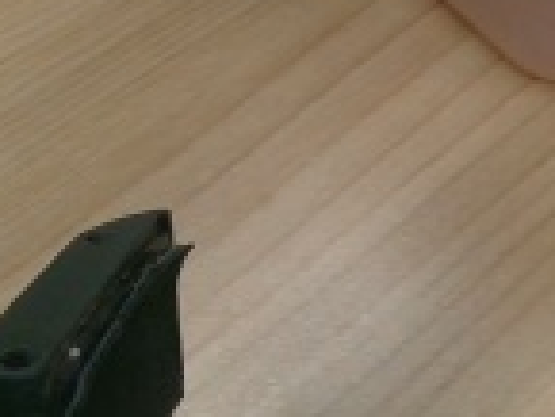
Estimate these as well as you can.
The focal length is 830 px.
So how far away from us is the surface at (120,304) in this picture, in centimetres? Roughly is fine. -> approximately 8 cm
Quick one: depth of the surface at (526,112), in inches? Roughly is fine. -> approximately 7 in
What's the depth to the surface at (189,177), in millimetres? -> approximately 180 mm
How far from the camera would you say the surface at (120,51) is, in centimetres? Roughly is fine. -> approximately 19 cm
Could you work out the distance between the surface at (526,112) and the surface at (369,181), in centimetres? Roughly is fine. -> approximately 4 cm
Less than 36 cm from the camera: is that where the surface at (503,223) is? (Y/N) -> Y
